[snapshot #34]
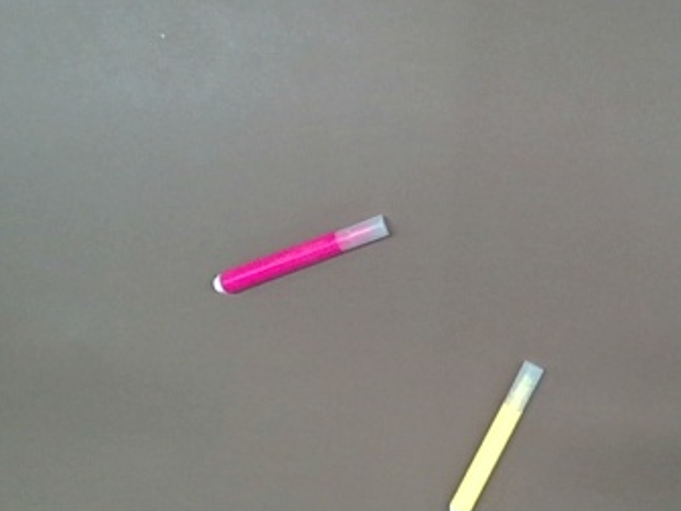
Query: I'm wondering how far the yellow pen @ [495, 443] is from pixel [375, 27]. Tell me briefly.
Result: From pixel [375, 27] to the yellow pen @ [495, 443] it is 0.311 meters.
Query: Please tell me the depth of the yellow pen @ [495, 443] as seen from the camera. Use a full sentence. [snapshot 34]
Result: The distance from the camera to the yellow pen @ [495, 443] is 0.569 meters.
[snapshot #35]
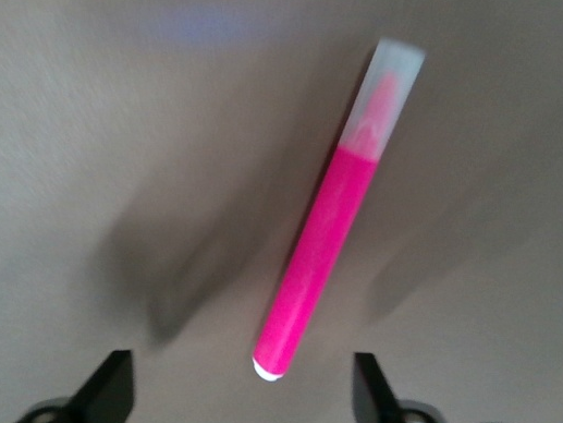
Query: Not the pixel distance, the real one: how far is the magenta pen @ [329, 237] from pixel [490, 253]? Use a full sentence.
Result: Pixel [490, 253] lies at a distance from the magenta pen @ [329, 237] of about 0.074 meters.
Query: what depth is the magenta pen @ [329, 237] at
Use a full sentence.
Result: Measured from the camera, the magenta pen @ [329, 237] is 0.150 meters away.
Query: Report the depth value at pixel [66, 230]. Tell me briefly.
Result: Pixel [66, 230] has a depth from the camera of 0.142 meters.
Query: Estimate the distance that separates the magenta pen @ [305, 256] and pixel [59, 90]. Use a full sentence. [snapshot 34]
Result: The distance from the magenta pen @ [305, 256] to pixel [59, 90] is 0.213 meters.
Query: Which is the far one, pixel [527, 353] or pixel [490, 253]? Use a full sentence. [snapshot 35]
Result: Of pixel [527, 353] and pixel [490, 253], the one with the larger depth is pixel [527, 353].
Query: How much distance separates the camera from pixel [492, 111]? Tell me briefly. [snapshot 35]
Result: The distance between the lens and pixel [492, 111] is 0.150 meters.
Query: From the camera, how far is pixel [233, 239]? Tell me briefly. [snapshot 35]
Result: The camera sees pixel [233, 239] at a depth of 0.154 meters.
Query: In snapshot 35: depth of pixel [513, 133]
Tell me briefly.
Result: Pixel [513, 133] lies at roughly 0.154 meters from the camera.
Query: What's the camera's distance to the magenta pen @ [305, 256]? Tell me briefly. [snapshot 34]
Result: The scene depth at the magenta pen @ [305, 256] is 0.579 meters.
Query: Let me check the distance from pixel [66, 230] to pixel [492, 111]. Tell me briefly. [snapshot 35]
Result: Going straight from pixel [66, 230] to pixel [492, 111] covers 0.154 meters.
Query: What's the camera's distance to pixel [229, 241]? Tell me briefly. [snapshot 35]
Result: In camera coordinates, pixel [229, 241] has a depth of 0.154 meters.
